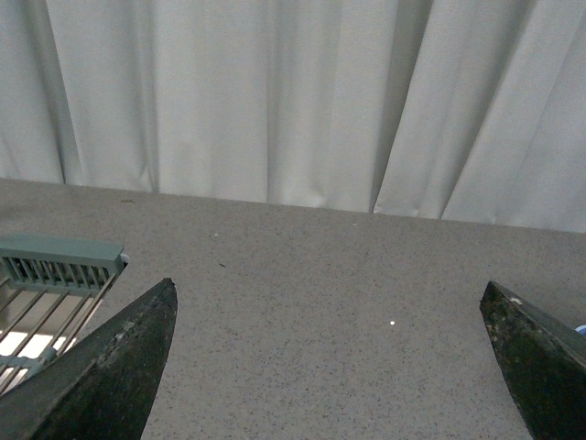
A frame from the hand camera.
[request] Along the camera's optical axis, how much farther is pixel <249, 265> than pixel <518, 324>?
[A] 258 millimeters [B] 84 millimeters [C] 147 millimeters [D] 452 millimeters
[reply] [D]
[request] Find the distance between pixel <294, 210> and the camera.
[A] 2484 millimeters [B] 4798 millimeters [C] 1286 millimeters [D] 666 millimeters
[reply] [D]
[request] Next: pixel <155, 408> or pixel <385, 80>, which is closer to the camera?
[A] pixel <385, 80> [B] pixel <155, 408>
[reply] [B]
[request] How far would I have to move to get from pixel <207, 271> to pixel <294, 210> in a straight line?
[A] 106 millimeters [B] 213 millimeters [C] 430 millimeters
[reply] [B]
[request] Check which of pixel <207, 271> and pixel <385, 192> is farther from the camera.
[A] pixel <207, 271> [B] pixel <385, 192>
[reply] [B]
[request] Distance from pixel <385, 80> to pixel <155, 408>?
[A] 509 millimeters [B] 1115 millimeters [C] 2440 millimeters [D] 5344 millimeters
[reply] [A]
